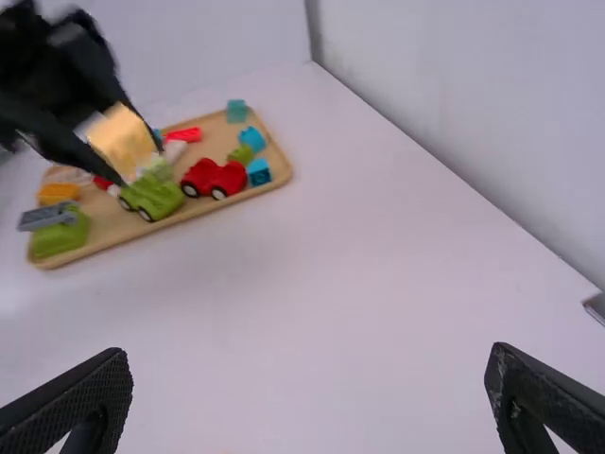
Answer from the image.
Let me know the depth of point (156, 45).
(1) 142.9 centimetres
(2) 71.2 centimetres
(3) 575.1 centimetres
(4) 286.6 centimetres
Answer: (2) 71.2 centimetres
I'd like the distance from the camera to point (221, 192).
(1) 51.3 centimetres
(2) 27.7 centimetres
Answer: (1) 51.3 centimetres
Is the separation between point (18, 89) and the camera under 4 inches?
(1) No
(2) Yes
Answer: (1) No
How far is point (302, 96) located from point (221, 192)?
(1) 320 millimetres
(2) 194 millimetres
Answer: (1) 320 millimetres
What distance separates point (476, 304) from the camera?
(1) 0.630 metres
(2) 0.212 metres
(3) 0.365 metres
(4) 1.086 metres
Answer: (3) 0.365 metres
